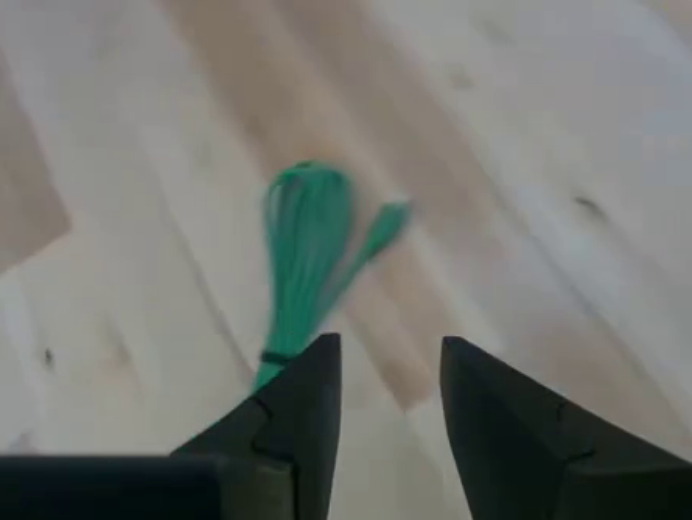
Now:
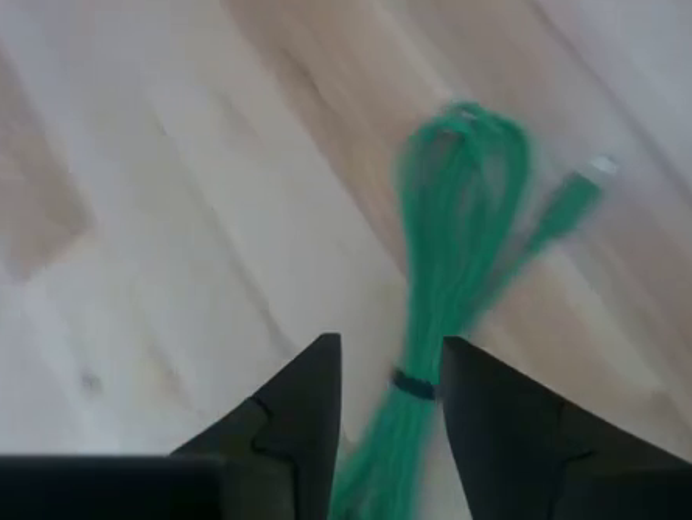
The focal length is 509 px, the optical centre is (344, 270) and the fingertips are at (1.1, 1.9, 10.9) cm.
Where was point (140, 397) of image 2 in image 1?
[93, 372]
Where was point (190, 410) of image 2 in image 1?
[138, 386]
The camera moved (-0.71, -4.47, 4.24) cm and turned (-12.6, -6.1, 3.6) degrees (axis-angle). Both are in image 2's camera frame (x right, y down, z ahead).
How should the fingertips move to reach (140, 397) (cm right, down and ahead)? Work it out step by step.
In image 1: (93, 372)
Lens distortion: small
With the camera's turn undone = (93, 372) rotated by (12.6, 6.1, -3.6) degrees = (165, 270)
Disparity in y = 270 - 397 = -127 px
Pixels from centre = 270 - 270 = 0 px
Depth = (focal length * move down - pixels from centre * move ahead) / disparity = (509 * (-4.47) - 0 * 4.24) / (-127) = (-2275.23 - 0) / (-127) = -2275.23 / (-127) = 17.9 cm
Right of the camera = (x - centre x) * depth / focal length = (140 - 344) * 17.9 / 509 = -7.2 cm
Down from the camera = (y - centre y) * depth / focal length = (397 - 270) * 17.9 / 509 = 4.5 cm
Offset = (right, down, depth) - fingertips = (-7.2, 4.5, 17.9) - (1.1, 1.9, 10.9) = (-8.3, 2.6, 7.0) cm
Is that point where the fingertips would close? no
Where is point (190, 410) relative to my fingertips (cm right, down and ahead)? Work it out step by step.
In image 1: (138, 386)
Lens distortion: small
With the camera's turn undone = (138, 386) rotated by (12.6, 6.1, -3.6) degrees = (207, 280)
Disparity in y = 280 - 410 = -130 px
Pixels from centre = 280 - 270 = 10 px
Depth = (focal length * move down - pixels from centre * move ahead) / disparity = (509 * (-4.47) - 10 * 4.24) / (-130) = (-2275.23 - 42.4) / (-130) = -2317.63 / (-130) = 17.8 cm
Right of the camera = (x - centre x) * depth / focal length = (190 - 344) * 17.8 / 509 = -5.4 cm
Down from the camera = (y - centre y) * depth / focal length = (410 - 270) * 17.8 / 509 = 4.9 cm
Offset = (right, down, depth) - fingertips = (-5.4, 4.9, 17.8) - (1.1, 1.9, 10.9) = (-6.5, 3.0, 6.9) cm
Is that point where the fingertips would close? no
